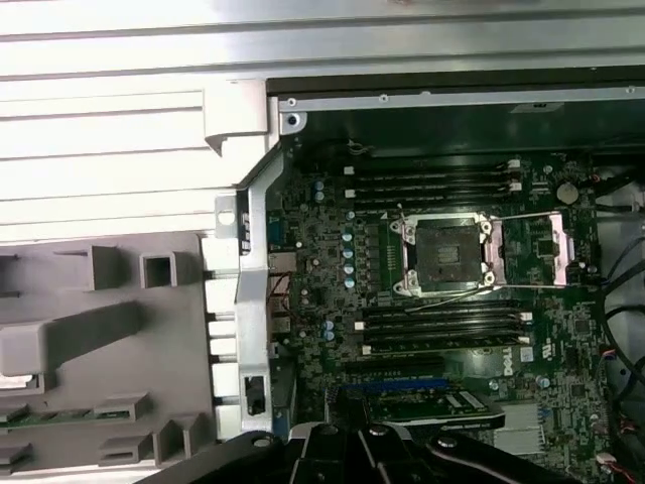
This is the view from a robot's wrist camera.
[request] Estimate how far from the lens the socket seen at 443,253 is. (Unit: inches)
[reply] About 14.2 inches.
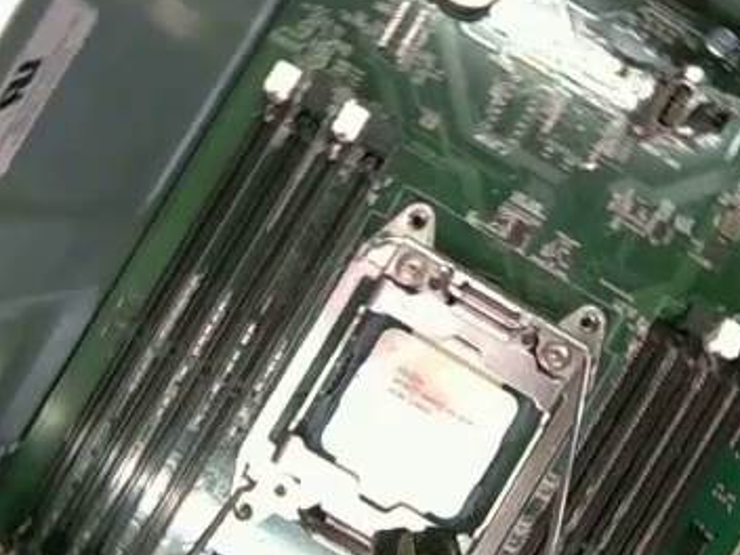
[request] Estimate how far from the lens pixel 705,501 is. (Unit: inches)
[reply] About 9.0 inches.
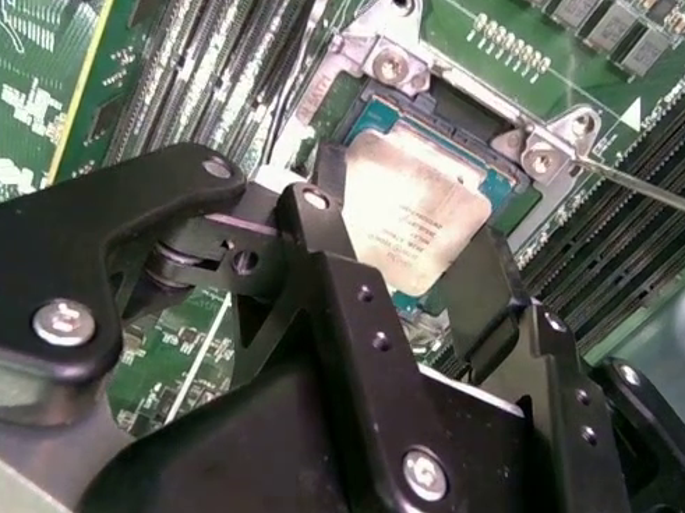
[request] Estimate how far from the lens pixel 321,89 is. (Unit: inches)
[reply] About 5.6 inches.
